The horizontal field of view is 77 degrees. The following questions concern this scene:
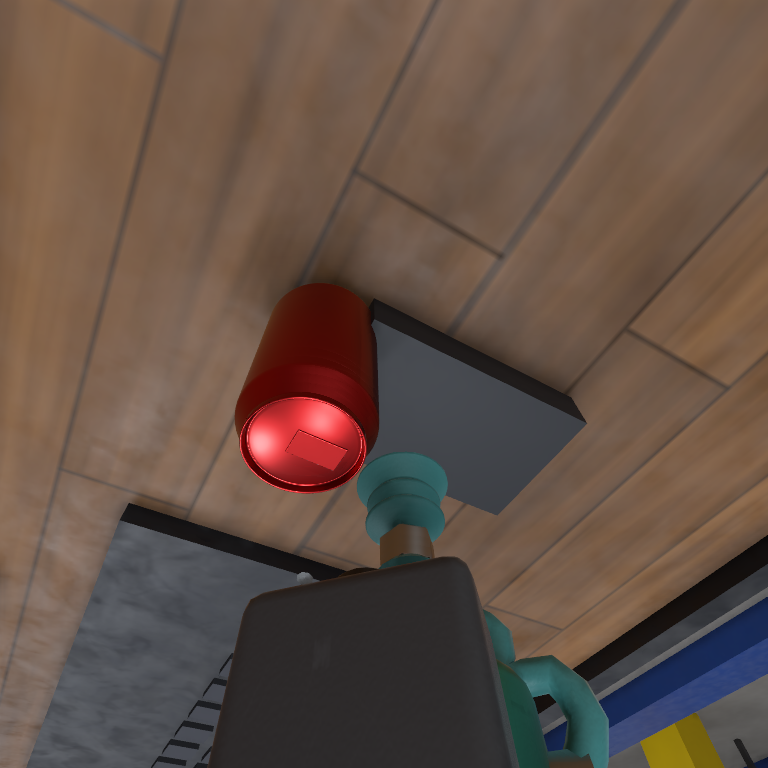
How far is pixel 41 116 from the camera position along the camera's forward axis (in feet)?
0.789

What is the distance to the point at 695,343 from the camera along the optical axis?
1.059 ft

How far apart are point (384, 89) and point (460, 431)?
201 mm

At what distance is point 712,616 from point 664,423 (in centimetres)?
25.0

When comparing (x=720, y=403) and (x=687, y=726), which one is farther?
(x=687, y=726)

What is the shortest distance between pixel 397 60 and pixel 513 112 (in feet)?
0.207

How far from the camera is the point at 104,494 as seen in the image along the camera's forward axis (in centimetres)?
38.5

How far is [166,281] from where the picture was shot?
28.9cm

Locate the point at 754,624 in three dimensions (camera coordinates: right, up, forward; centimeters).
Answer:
(161.0, -104.5, 209.9)

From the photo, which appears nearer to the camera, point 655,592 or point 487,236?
point 487,236

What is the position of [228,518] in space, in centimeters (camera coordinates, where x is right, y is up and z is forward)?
(-13.0, -11.2, 40.4)

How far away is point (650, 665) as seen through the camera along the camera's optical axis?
240.0 cm

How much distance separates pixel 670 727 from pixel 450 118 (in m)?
3.391

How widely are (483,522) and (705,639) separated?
8.363 feet

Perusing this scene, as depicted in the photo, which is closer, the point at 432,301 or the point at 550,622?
the point at 432,301

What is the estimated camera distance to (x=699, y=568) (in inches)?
18.07

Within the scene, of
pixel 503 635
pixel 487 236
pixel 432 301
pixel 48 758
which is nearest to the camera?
pixel 503 635

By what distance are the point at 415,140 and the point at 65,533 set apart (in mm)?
413

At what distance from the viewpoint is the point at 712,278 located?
298 millimetres

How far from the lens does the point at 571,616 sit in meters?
0.498

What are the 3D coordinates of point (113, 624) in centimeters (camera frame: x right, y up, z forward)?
(-25.3, -22.5, 45.2)

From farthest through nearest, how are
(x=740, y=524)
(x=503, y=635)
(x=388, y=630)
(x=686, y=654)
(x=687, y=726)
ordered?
(x=687, y=726) → (x=686, y=654) → (x=740, y=524) → (x=503, y=635) → (x=388, y=630)

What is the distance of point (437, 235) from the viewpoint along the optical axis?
0.278 metres
